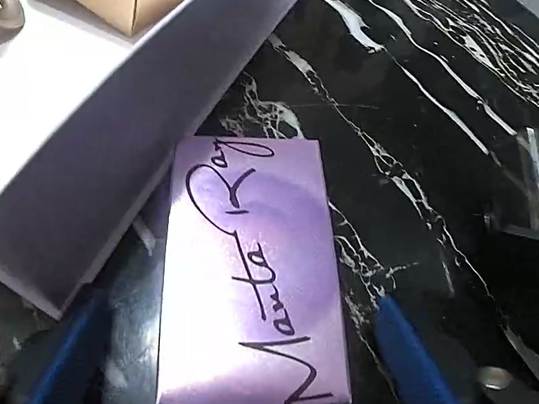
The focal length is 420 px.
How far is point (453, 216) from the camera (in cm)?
15.1
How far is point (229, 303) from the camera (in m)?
0.11
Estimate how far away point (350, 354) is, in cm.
11.8
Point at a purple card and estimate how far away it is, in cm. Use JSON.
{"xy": [250, 303], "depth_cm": 11.0}
